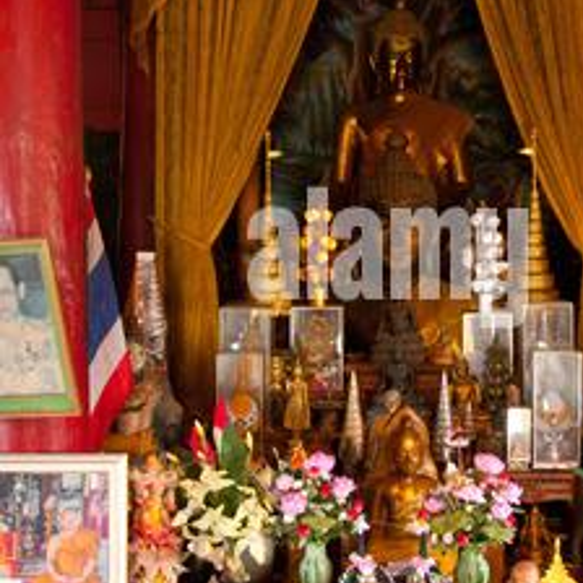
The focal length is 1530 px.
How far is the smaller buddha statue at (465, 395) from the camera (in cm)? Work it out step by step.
Endpoints: (460, 351), (465, 434)
Actual size ≈ 36.9 cm
Apparent size = √((465 - 460)² + (434 - 351)²) = 83 px
Depth = focal length × actual size / apparent size = 1530 × 36.9 / 83 = 680.2 cm
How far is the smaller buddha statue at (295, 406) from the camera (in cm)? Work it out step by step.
Endpoints: (296, 362), (296, 441)
Actual size ≈ 34.6 cm
Apparent size = 441 - 362 = 79 px
Depth = focal length × actual size / apparent size = 1530 × 34.6 / 79 = 670.1 cm
